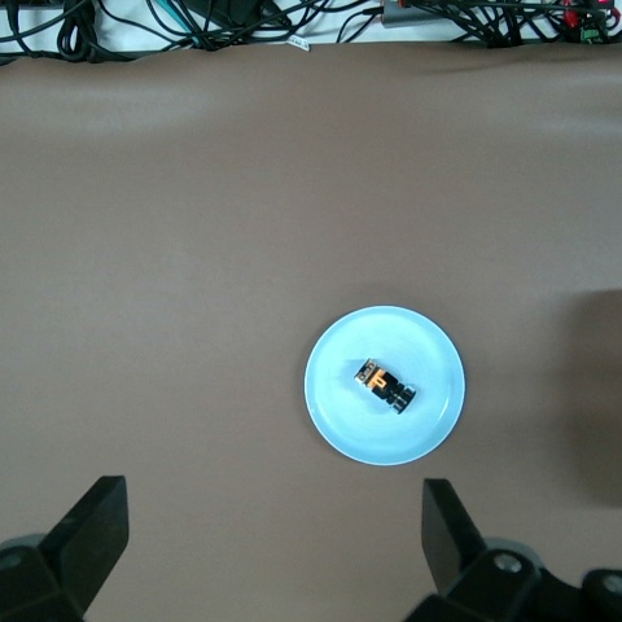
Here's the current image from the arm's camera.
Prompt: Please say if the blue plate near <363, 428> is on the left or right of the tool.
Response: Right

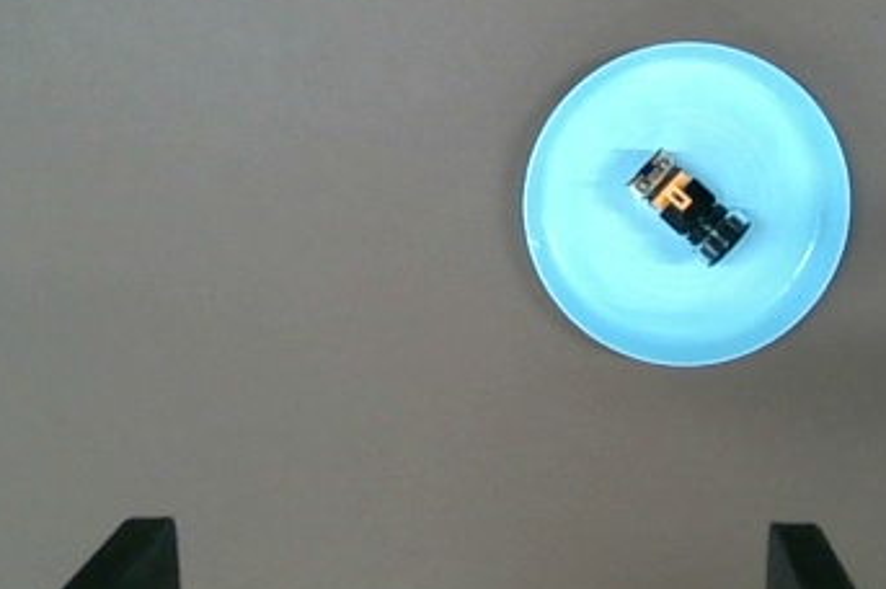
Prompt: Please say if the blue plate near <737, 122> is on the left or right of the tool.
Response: Right

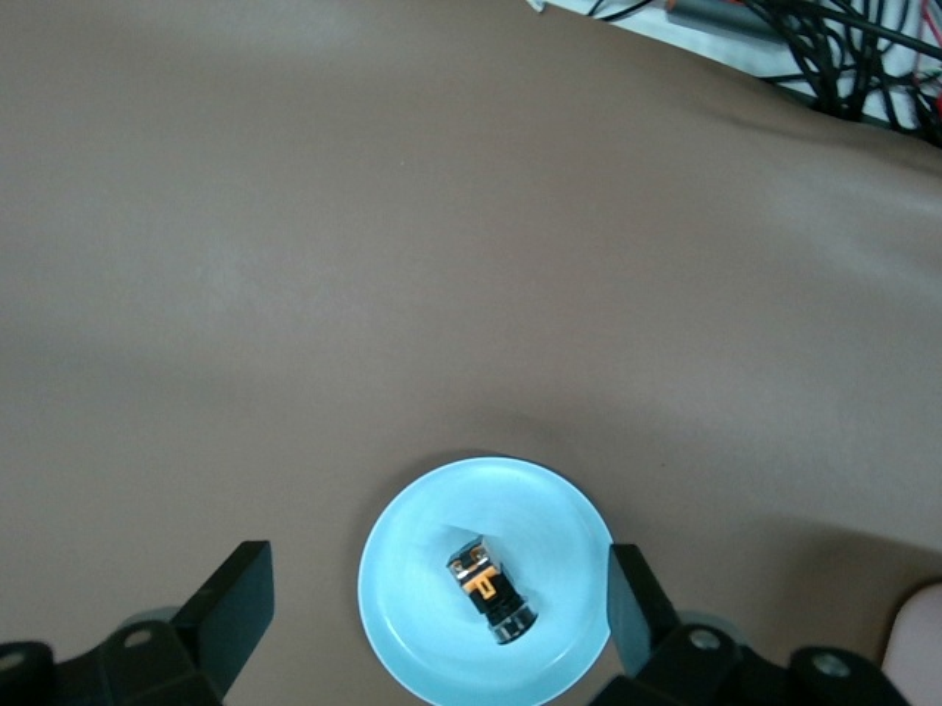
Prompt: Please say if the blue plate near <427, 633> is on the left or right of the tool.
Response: Left

